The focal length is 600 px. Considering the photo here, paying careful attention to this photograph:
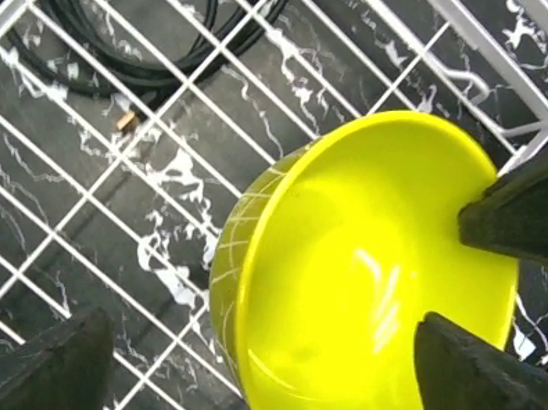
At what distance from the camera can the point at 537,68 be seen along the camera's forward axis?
409 millimetres

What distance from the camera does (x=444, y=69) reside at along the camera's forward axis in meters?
0.395

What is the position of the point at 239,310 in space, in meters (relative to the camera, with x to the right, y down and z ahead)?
(-0.009, 0.027, 0.150)

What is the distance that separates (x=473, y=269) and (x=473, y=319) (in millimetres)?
18

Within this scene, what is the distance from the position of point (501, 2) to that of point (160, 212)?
0.862 ft

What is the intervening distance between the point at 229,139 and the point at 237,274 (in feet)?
0.733

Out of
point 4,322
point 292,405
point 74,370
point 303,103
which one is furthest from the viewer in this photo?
point 303,103

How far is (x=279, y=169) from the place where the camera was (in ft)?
0.556

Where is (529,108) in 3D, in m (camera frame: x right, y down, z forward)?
(0.171, -0.064, 0.406)

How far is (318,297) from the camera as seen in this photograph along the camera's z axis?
220 mm

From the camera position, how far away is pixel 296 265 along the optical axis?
0.700 ft

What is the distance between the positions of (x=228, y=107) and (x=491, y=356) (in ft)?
0.933

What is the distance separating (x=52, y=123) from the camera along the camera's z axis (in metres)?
0.349

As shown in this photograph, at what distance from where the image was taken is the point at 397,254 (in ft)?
0.741

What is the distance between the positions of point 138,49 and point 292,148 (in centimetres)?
10.9

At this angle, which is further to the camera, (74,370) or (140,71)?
(140,71)

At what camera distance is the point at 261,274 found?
0.203 metres

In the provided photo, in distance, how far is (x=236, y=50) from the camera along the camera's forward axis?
369mm

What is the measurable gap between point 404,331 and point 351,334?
2.0 cm

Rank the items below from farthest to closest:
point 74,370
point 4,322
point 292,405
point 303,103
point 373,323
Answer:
point 303,103, point 4,322, point 373,323, point 292,405, point 74,370

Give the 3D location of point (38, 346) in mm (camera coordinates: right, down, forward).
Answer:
(-44, 27, 111)

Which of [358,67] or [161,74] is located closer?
[161,74]
